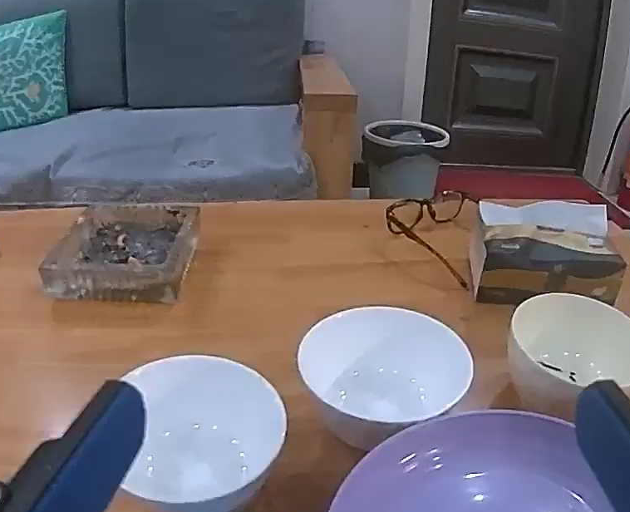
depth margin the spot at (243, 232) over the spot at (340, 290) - 0.3 feet
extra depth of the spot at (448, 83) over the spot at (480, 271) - 4.8 feet
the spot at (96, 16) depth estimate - 4.7 feet
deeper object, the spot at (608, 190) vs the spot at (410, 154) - the spot at (608, 190)
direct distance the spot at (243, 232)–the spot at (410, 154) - 3.2 feet
